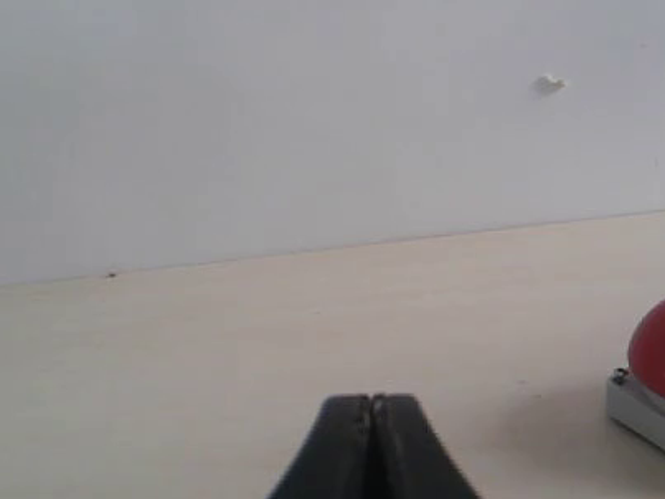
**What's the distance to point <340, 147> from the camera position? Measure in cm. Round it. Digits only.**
67

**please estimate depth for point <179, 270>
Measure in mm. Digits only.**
719

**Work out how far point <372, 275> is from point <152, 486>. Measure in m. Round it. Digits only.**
0.26

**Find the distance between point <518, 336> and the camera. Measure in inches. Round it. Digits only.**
22

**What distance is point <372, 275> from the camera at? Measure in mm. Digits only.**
662

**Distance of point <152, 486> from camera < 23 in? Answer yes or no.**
Yes.

